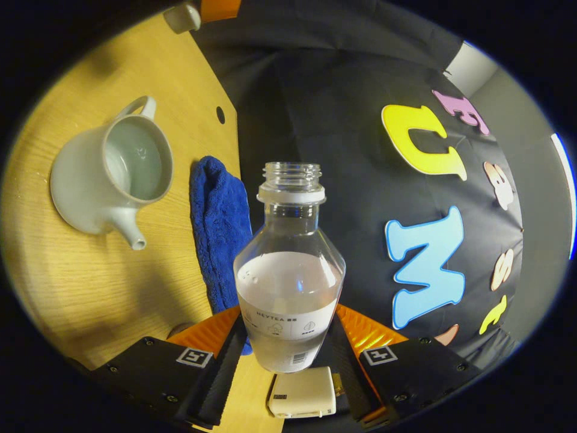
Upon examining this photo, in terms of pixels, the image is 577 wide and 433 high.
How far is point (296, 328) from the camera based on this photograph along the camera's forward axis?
7.4cm

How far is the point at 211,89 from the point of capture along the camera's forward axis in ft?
1.339

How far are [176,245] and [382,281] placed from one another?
440 mm

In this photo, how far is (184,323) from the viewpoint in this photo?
0.178 metres

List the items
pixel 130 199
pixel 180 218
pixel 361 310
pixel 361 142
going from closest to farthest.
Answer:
pixel 130 199
pixel 180 218
pixel 361 310
pixel 361 142

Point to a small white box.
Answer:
[303, 392]

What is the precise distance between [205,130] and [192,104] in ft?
0.269

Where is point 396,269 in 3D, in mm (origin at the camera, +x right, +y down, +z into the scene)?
(267, 146, 400)

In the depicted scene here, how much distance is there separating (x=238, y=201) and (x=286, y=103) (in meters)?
0.382

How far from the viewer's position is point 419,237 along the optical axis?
40.1 centimetres

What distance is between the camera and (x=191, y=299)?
21.1 cm

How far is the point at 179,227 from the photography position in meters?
0.234

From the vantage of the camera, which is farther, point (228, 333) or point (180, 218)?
point (180, 218)

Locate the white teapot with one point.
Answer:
[107, 171]

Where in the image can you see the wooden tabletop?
(80, 288)

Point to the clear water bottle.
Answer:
[290, 270]

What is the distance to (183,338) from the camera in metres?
0.068

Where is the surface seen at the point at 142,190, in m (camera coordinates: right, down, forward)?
(-0.105, -0.022, 0.108)

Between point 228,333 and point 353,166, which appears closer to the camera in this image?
point 228,333

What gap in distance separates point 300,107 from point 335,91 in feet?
0.457

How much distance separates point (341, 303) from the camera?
1.341 ft

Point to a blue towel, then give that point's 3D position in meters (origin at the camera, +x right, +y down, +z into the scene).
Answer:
(217, 229), at (-0.103, 0.021, 0.264)
